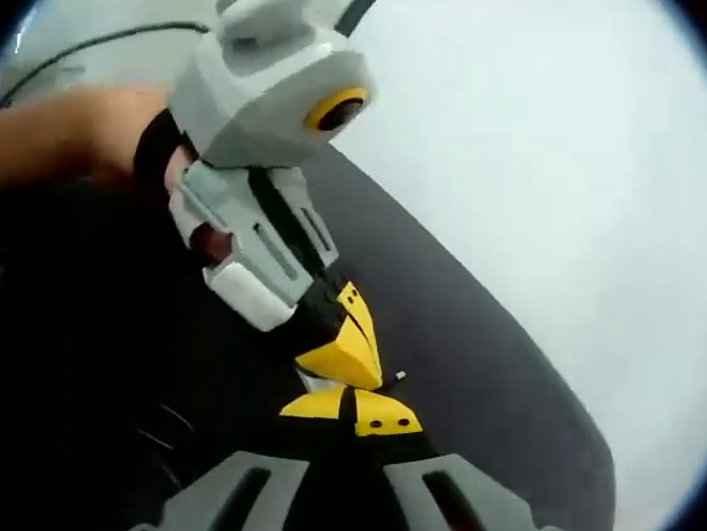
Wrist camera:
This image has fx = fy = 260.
Q1. Is the surface at <272, 238> less than 210 mm away from where the picture was taken? Reply YES or NO.
A1. YES

Q2. What's the straight distance from the surface at <455, 83> over to the surface at <302, 133>? Roughly is fine.
A2. 520 mm

Q3. Work out how far the surface at <406, 475> is from the surface at <323, 342>. Roughly is fine.
A3. 65 mm

Q4. So how far away from us is the surface at <323, 342> in this picture? Roughly is fine.
A4. 104 mm

